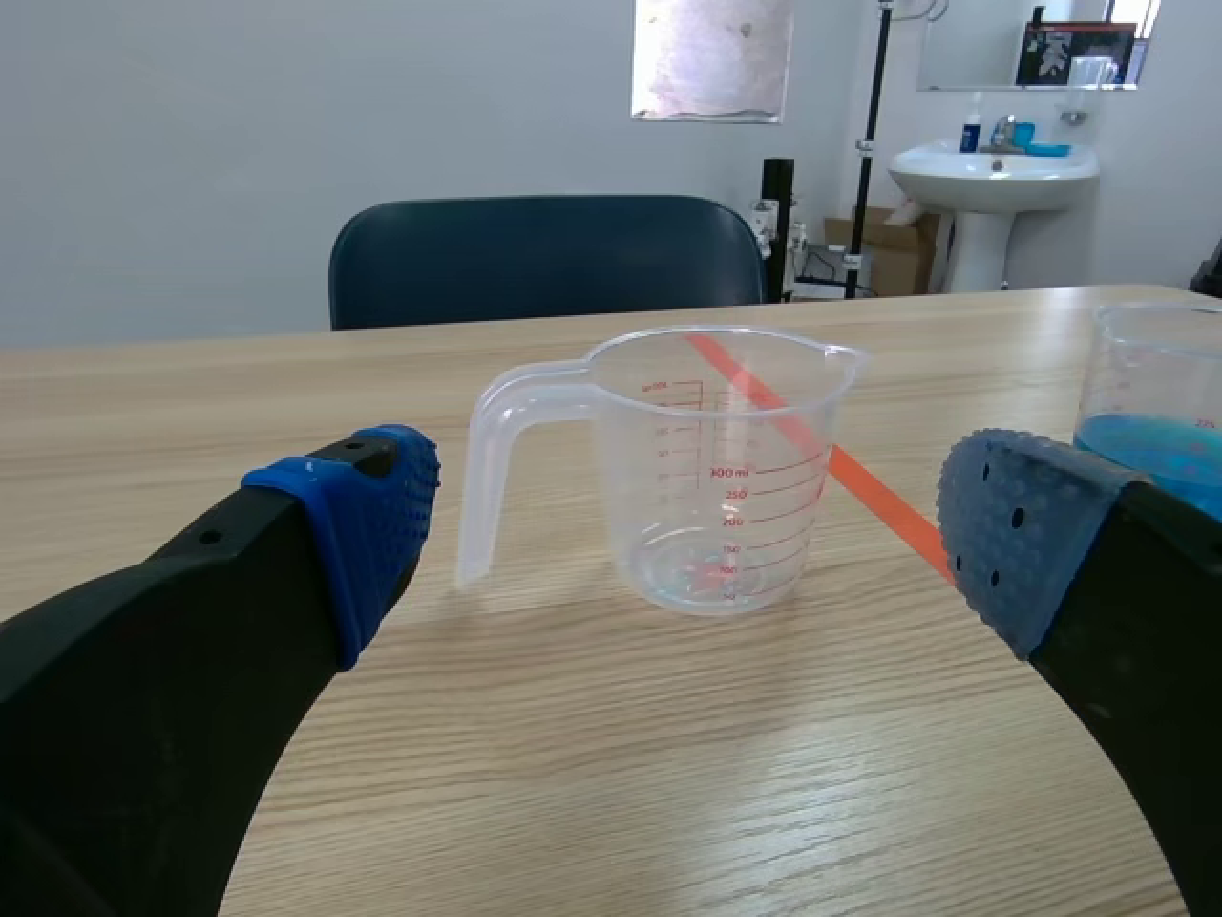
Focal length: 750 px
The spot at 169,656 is 5.1 inches above the table.
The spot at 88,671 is 5.3 inches above the table.
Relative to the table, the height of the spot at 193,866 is 4.2 inches.
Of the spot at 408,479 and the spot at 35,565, the spot at 35,565 is lower.
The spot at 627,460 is 2.6 inches above the table.
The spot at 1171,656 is 4.8 inches above the table.
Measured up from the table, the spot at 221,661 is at 4.9 inches.
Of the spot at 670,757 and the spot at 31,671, the spot at 670,757 is lower.
